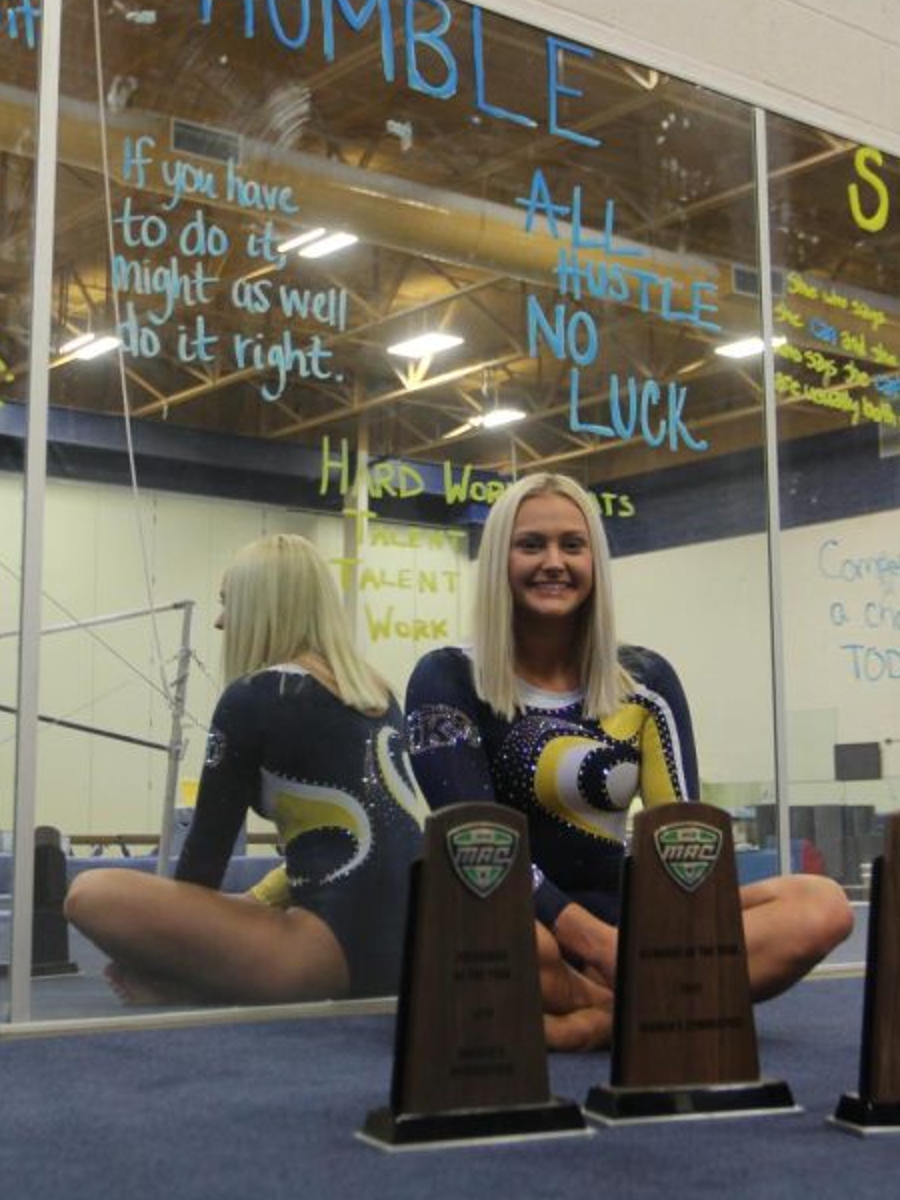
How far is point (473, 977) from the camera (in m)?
1.703
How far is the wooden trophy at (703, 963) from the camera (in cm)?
184.1
